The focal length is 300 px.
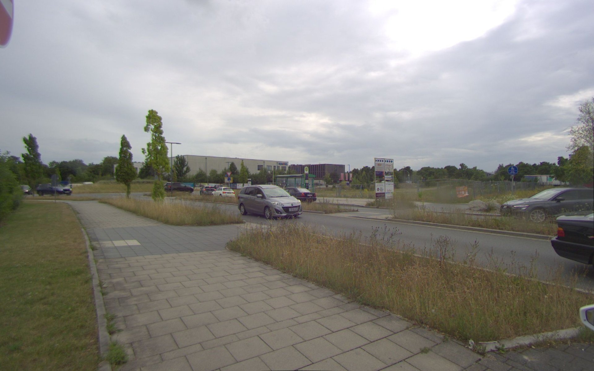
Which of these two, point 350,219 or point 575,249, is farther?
point 350,219

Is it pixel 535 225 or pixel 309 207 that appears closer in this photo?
pixel 535 225

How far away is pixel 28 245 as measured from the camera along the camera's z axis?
6870 millimetres

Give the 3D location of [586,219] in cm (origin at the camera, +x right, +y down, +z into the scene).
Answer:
(505, 55, 537)

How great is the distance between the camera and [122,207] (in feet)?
67.0

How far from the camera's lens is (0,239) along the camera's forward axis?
304 inches

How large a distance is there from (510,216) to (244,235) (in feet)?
30.5

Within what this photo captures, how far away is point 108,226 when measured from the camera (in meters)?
10.9

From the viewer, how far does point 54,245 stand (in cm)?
699

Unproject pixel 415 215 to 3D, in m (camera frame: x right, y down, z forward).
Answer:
(4.77, 1.11, 12.56)

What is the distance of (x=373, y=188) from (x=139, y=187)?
138 ft

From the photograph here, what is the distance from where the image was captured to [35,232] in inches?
345

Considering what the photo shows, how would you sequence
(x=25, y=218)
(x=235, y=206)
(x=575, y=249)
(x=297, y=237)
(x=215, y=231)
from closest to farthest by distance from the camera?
(x=575, y=249) → (x=297, y=237) → (x=215, y=231) → (x=25, y=218) → (x=235, y=206)

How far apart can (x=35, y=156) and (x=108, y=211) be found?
29.8 meters

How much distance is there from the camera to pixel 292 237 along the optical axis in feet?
24.3

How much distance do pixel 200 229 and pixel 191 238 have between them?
1847 millimetres

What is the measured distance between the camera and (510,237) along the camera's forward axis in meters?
8.56

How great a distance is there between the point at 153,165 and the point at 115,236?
420 inches

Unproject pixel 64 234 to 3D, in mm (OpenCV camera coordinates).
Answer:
(-6486, 1254, 8425)

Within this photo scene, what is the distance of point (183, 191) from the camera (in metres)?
41.7

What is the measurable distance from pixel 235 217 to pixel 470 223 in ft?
29.8

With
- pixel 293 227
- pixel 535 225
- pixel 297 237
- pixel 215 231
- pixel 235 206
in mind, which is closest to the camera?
pixel 535 225

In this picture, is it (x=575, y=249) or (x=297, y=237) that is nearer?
(x=575, y=249)
